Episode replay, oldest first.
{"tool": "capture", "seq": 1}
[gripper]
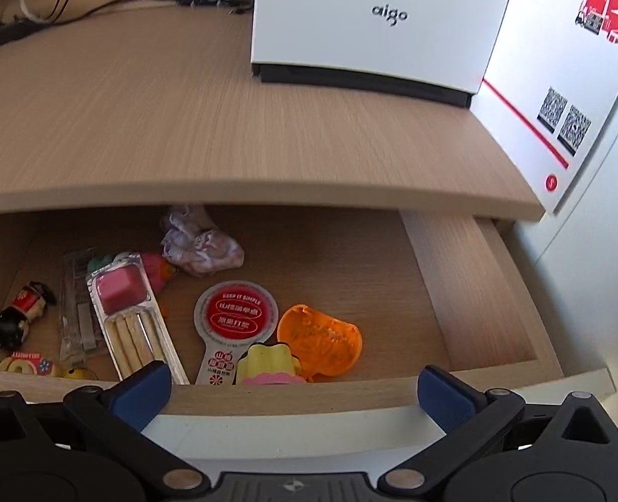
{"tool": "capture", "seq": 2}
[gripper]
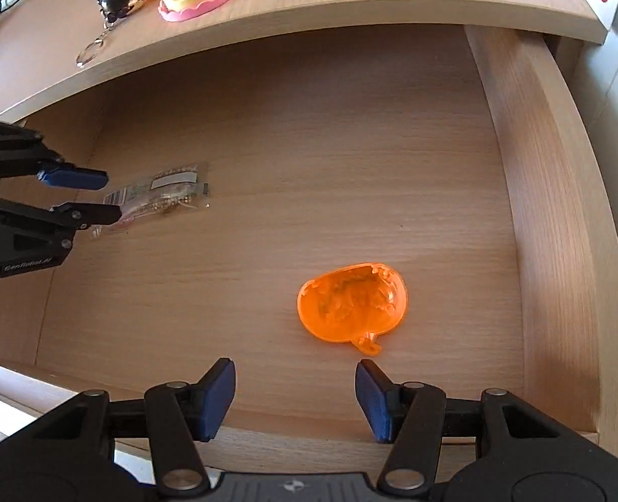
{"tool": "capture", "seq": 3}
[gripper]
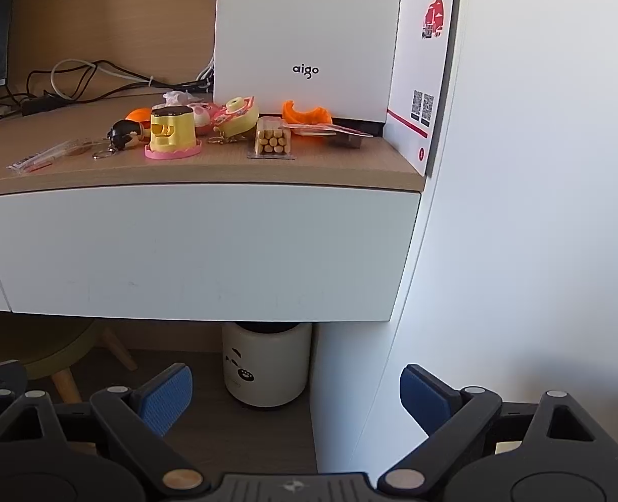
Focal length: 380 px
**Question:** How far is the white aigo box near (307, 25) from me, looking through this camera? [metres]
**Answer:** 0.396 m.

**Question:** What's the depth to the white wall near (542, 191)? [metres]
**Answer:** 0.178 m.

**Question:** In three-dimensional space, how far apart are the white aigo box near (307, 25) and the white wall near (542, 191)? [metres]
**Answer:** 0.347 m.

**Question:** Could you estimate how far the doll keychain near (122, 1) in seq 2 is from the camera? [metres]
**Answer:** 0.205 m.

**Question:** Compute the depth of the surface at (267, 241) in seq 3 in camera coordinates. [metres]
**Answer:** 0.362 m.

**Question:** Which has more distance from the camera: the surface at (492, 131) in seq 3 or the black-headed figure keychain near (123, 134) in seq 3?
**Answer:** The black-headed figure keychain near (123, 134) in seq 3.

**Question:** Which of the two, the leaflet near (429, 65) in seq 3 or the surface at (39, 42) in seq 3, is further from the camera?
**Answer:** The surface at (39, 42) in seq 3.

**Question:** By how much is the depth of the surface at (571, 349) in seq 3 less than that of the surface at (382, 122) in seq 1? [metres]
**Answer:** 0.170 m.

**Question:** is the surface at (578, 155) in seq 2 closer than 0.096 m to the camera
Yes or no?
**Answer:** No.

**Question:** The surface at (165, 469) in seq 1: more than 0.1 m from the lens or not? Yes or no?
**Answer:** No.

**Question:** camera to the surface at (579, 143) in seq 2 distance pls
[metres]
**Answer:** 0.141 m.

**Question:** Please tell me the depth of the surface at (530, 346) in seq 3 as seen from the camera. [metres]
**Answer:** 0.181 m.

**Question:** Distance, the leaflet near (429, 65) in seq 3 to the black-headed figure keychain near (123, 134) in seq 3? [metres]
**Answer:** 0.315 m.

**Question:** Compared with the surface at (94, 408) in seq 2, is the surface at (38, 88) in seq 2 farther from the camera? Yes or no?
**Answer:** Yes.

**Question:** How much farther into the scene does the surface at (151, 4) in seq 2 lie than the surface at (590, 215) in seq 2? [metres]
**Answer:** 0.091 m.

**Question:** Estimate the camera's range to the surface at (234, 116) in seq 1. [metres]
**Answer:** 0.297 m.

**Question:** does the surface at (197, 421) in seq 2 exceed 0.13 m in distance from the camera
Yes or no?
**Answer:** No.

